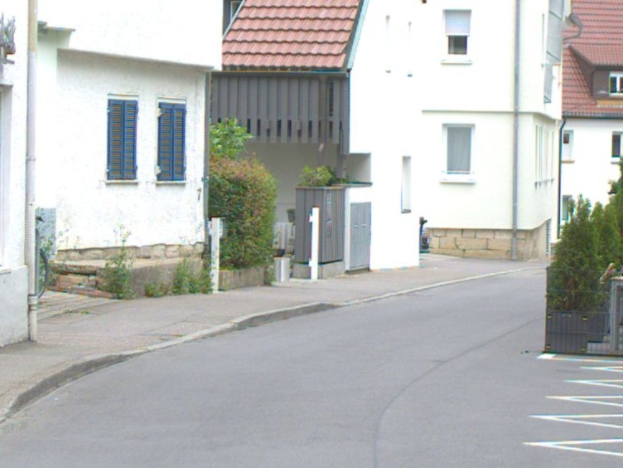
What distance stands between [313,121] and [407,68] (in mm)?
2970

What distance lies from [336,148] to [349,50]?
2853 millimetres

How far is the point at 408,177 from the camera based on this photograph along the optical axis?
184ft

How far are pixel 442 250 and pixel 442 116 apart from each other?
2786mm

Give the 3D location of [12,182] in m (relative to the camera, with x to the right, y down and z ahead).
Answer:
(-2.75, -0.48, 26.09)

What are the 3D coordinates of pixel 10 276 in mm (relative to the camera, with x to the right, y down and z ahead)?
(-2425, 341, 22763)

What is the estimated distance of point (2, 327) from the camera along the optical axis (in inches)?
898

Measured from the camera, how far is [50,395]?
2026 cm

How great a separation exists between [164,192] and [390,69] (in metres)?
16.0

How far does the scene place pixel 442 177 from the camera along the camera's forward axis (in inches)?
2361

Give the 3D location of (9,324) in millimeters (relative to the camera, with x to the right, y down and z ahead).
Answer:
(-2622, 778, 24565)

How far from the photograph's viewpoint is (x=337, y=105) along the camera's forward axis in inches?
2089

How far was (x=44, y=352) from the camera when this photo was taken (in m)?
25.3

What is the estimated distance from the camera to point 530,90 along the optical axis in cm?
7271

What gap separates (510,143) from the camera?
72.9 meters

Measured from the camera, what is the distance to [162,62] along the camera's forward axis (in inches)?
1507

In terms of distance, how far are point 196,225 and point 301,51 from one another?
1441 centimetres

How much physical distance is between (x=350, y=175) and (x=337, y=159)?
13.5 feet
